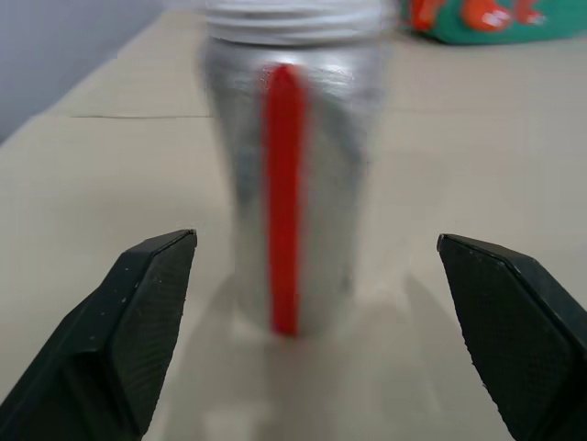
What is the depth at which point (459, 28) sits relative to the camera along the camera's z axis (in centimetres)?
42.2

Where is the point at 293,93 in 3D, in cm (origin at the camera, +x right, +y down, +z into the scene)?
(0.0, -2.7, 7.6)

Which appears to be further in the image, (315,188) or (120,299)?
(315,188)

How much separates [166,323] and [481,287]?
0.069 meters

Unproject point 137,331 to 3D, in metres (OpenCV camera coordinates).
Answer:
(-0.028, 0.020, 0.065)

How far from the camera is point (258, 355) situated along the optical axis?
136 millimetres

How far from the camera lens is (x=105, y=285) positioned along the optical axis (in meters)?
0.068

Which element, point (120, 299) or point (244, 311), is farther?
point (244, 311)

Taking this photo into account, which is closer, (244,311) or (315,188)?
(315,188)

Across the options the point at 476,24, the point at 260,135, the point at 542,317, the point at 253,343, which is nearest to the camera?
the point at 542,317

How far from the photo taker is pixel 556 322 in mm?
60

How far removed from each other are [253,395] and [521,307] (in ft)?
0.303

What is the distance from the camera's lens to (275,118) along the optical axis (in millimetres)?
80

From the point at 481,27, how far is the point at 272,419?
0.470 m

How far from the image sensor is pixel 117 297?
0.065m

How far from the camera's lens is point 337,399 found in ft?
0.402

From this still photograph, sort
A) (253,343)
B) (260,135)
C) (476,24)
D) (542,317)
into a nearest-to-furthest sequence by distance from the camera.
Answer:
(542,317) → (260,135) → (253,343) → (476,24)

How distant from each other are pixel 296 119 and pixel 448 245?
0.177ft

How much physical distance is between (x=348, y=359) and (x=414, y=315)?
34 mm

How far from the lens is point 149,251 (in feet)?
0.253

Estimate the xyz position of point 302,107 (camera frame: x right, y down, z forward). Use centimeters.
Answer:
(0.2, -2.5, 7.8)

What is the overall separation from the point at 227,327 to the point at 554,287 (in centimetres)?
11.3

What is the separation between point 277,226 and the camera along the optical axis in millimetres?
101
